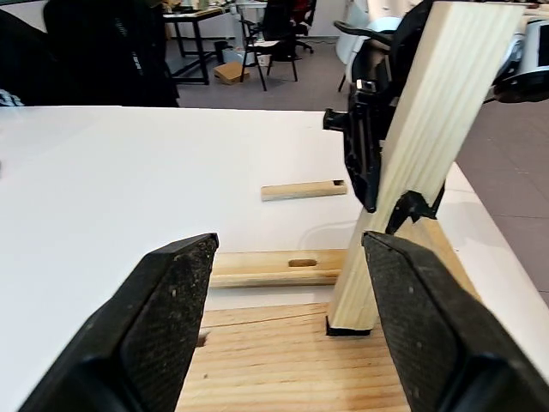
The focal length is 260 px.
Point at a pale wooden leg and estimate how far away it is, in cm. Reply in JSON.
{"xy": [466, 38], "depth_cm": 12.5}
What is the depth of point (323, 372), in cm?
19.9
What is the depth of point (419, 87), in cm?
13.8
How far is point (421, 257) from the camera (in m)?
0.070
